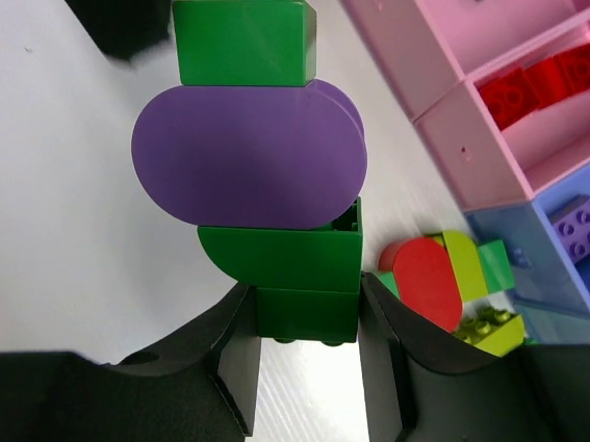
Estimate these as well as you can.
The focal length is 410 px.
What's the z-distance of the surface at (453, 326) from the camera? The surface at (453, 326) sits about 24.7 centimetres away.
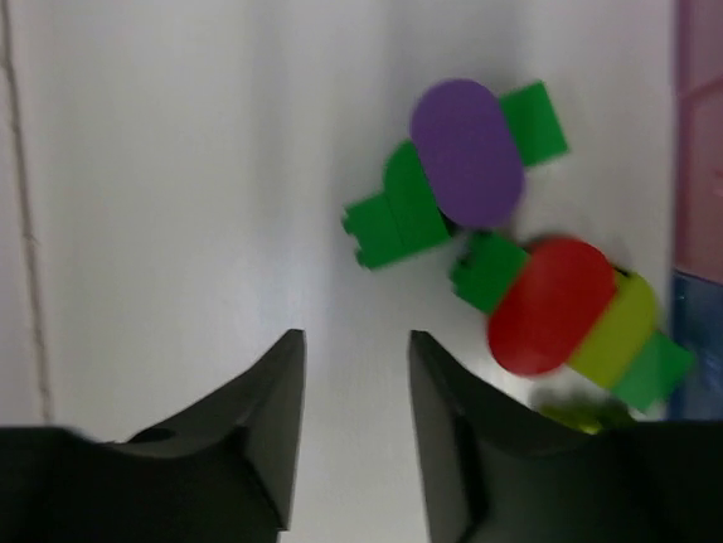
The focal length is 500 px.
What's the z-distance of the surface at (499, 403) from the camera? The surface at (499, 403) sits about 9.1 centimetres away.
